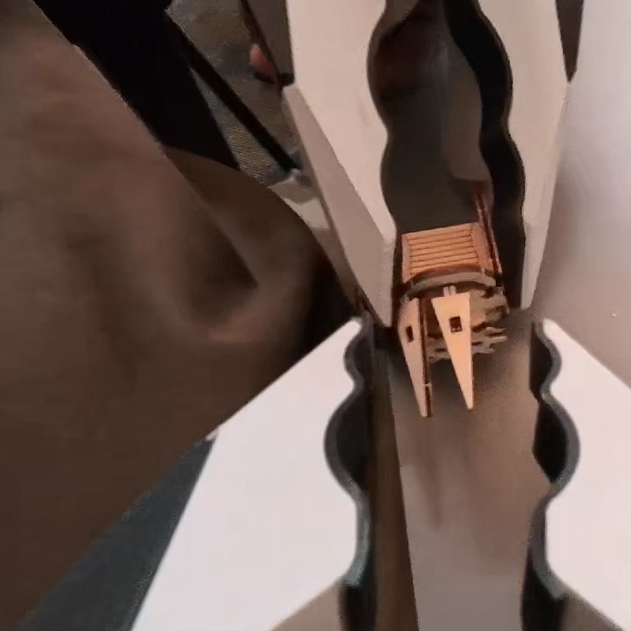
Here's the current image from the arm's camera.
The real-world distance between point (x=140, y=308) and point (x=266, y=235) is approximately 0.076 m.
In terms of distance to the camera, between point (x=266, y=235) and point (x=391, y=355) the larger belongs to point (x=266, y=235).
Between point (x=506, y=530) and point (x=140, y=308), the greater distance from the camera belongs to point (x=140, y=308).
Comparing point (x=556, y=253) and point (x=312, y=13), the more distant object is point (x=556, y=253).
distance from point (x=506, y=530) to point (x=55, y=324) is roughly 0.152 m
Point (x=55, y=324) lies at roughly 0.205 m from the camera.
